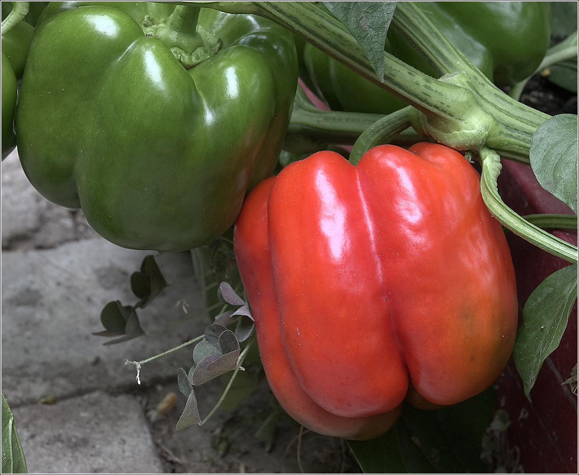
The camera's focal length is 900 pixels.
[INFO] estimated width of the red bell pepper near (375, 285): 0.083 m
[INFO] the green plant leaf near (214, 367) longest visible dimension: 0.018 m
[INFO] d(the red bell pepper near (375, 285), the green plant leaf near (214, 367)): 0.061 m
